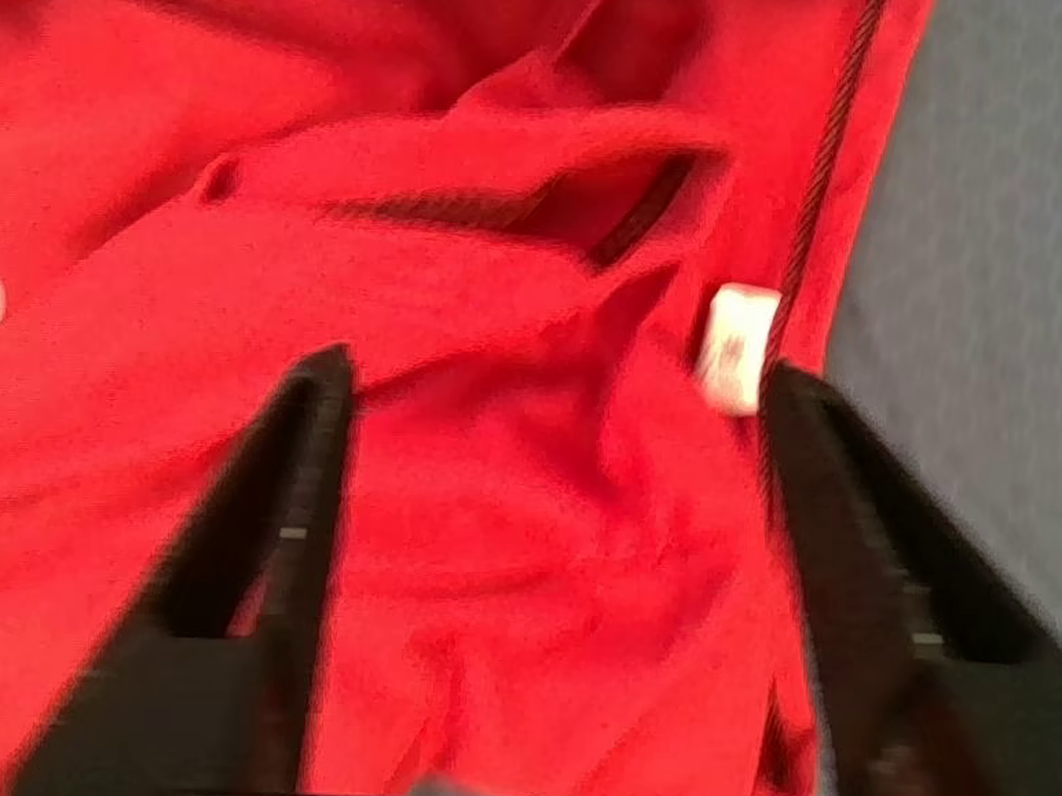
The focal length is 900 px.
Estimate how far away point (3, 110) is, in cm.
17.9
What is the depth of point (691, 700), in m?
0.20
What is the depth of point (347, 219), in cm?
18.0
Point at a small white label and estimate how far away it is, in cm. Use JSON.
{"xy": [739, 345], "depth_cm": 19.4}
